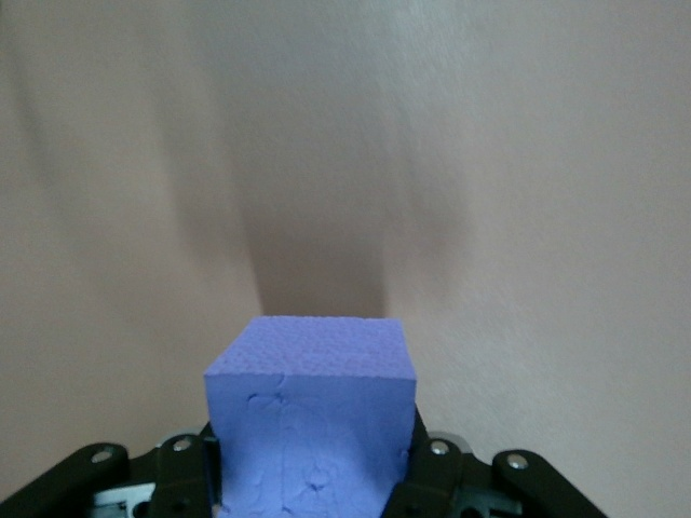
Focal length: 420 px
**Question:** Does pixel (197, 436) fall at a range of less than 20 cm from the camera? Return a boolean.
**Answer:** True

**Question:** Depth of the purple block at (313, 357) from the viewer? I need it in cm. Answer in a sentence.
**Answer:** The depth is 12.5 cm.

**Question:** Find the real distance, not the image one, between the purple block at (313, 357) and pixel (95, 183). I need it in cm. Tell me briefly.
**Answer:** Around 17.6 cm.

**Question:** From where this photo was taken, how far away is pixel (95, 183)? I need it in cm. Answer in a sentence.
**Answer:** The depth is 22.4 cm.

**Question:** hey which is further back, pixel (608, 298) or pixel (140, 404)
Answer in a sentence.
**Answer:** Pixel (140, 404) is more distant.

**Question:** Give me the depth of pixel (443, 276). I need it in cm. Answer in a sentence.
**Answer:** That's 20.4 cm.

